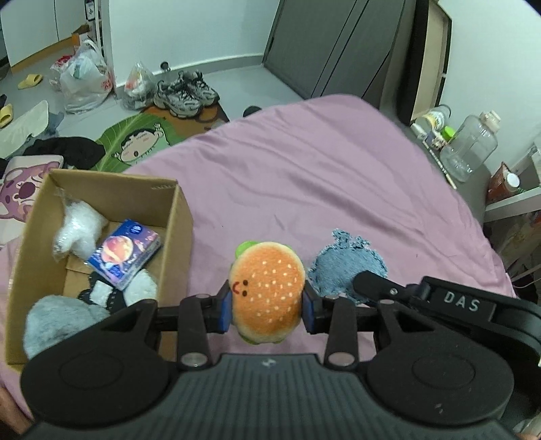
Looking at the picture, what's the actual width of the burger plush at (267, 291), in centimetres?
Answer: About 3.6cm.
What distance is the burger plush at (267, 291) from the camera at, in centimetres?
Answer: About 12.2cm.
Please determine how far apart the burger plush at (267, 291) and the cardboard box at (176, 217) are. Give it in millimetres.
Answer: About 112mm.
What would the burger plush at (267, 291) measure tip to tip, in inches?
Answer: About 2.1in.
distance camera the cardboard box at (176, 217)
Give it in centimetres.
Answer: About 19.5cm.
